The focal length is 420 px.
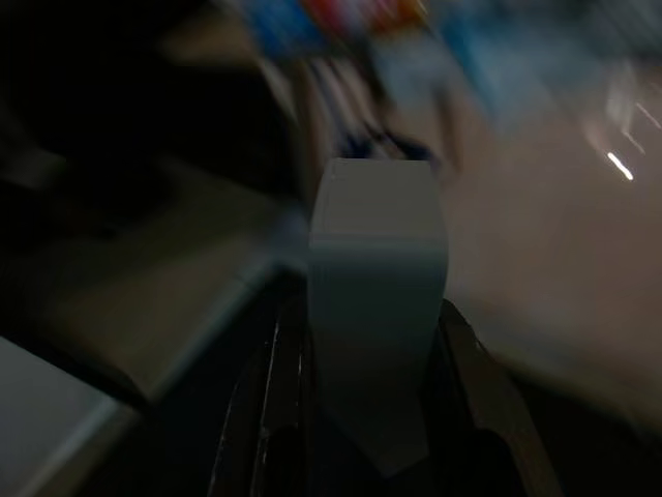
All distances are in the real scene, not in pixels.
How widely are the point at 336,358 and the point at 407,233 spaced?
0.028m

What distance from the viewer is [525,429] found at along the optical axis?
64mm

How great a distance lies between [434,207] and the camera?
0.276 ft

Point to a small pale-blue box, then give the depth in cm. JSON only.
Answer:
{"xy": [378, 281], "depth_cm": 7.1}

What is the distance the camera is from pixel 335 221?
3.27 inches

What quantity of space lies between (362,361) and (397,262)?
23 millimetres

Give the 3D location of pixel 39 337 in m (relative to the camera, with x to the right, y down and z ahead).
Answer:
(-0.651, 0.209, 0.930)

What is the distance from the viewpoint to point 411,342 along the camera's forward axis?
0.078 m

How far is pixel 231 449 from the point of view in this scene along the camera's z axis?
0.066 metres

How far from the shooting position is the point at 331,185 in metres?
0.096

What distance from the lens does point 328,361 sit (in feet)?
0.271

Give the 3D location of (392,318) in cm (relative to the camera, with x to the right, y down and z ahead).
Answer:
(1.1, 1.3, 7.4)

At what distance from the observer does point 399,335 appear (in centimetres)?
7.7

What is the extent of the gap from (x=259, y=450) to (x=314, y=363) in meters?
0.021

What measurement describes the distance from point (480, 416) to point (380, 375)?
0.90 inches
